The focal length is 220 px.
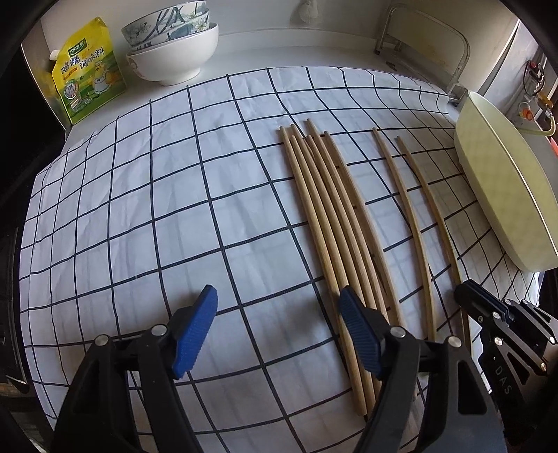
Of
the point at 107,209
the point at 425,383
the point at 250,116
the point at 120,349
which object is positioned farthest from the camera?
the point at 250,116

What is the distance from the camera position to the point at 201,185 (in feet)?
0.51

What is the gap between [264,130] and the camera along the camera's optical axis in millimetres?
183

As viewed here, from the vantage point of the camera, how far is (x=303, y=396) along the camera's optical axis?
102mm

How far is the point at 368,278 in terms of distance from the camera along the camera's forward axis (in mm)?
133

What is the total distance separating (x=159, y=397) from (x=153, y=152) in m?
0.20

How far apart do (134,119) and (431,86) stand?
0.45 meters

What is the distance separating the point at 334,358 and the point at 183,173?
177mm

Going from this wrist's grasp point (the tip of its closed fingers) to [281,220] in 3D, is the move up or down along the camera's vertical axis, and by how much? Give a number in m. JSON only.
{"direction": "up", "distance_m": 0.044}

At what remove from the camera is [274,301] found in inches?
4.95

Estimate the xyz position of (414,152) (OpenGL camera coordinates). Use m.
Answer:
(0.151, 0.090, -0.189)

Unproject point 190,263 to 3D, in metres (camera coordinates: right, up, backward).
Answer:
(-0.058, -0.020, -0.132)

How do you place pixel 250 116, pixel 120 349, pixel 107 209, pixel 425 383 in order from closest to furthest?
1. pixel 120 349
2. pixel 425 383
3. pixel 107 209
4. pixel 250 116

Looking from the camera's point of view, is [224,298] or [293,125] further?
[293,125]

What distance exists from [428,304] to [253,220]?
14.7 cm

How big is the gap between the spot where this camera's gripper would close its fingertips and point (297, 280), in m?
0.01

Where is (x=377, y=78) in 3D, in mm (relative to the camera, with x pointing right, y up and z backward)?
(138, 214, -214)

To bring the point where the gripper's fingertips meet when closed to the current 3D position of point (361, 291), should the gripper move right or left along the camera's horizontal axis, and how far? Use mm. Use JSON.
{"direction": "right", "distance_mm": 55}

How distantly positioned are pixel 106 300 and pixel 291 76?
290 millimetres

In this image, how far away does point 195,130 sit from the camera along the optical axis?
17.9 cm

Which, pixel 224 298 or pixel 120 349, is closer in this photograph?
pixel 120 349

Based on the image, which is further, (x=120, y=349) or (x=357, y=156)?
(x=357, y=156)

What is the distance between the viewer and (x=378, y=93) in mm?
224

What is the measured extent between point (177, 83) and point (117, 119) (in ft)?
0.36

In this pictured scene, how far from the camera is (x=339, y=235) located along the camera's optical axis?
0.14m

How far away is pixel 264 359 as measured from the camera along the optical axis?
0.11 meters

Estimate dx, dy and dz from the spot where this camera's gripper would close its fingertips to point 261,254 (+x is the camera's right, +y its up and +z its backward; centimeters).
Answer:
(-1.1, 2.1, -0.7)
